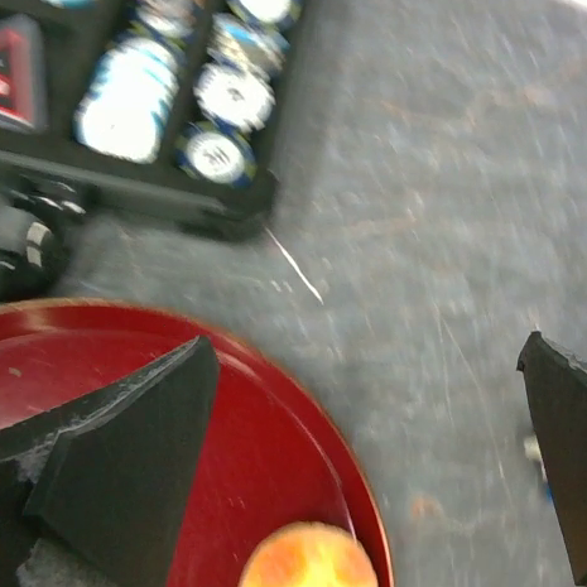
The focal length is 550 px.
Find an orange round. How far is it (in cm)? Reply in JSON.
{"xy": [308, 557], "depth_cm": 25.1}
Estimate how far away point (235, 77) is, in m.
0.310
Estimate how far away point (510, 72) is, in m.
0.433
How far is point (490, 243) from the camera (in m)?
0.376
